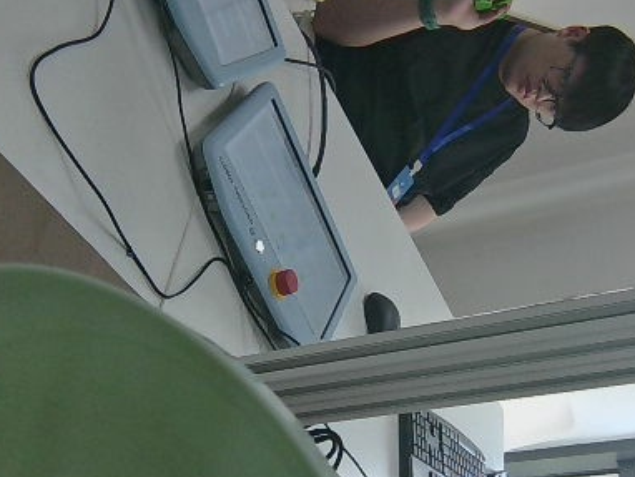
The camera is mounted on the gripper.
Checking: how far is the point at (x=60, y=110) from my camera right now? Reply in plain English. I'd estimate 66.9 centimetres.
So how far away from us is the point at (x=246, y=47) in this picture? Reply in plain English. Estimated at 94.0 centimetres.
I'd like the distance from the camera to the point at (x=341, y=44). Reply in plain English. Roughly 158.2 centimetres.
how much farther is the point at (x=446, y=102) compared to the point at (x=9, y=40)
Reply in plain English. It's 99.2 centimetres deeper.
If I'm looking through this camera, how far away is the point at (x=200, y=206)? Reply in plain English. Its depth is about 82.5 centimetres.
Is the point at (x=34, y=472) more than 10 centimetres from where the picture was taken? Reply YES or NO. YES.
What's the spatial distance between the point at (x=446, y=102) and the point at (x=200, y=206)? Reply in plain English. I get 92.5 centimetres.
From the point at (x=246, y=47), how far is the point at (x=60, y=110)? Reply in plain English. I'd say 32.4 centimetres.
